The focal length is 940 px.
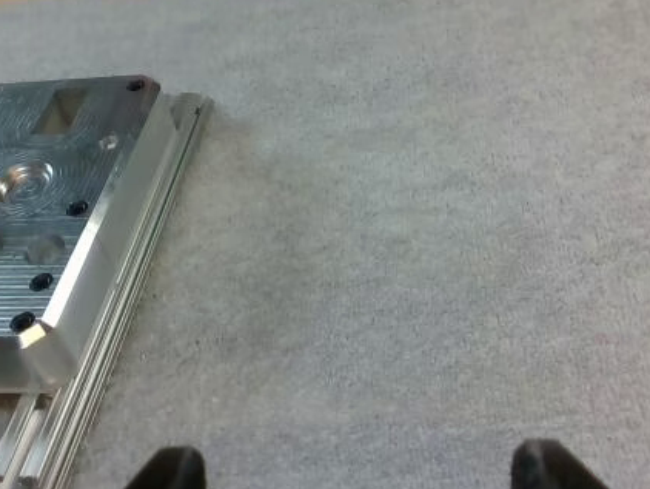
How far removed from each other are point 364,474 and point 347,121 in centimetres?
23.1

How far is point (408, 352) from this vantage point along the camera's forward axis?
41.2 cm

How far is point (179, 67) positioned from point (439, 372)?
0.308m

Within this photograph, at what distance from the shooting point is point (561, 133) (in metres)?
0.495

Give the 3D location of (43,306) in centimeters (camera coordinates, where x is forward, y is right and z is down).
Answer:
(39.3, -11.8, 2.6)

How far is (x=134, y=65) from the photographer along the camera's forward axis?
0.623 meters

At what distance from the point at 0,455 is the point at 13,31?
1.309ft

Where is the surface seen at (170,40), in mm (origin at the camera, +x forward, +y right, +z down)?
(637, -105, -138)

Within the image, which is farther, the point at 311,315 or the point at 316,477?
the point at 311,315

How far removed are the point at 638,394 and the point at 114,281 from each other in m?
0.238

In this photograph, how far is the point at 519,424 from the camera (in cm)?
37.6

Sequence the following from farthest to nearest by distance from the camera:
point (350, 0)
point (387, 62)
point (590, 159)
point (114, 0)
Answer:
point (114, 0) → point (350, 0) → point (387, 62) → point (590, 159)

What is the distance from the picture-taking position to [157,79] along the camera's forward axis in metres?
0.607

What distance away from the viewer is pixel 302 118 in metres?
0.547

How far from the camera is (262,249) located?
1.562 feet

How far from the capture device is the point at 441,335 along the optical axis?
0.415 metres

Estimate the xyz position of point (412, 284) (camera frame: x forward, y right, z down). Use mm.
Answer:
(440, 41, 19)

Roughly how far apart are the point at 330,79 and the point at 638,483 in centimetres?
31.1

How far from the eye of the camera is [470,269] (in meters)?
0.439

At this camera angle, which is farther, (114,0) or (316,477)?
(114,0)

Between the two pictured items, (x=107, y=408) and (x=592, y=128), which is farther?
(x=592, y=128)

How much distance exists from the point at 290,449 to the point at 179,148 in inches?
8.16

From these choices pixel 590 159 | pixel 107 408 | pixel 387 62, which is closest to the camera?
pixel 107 408
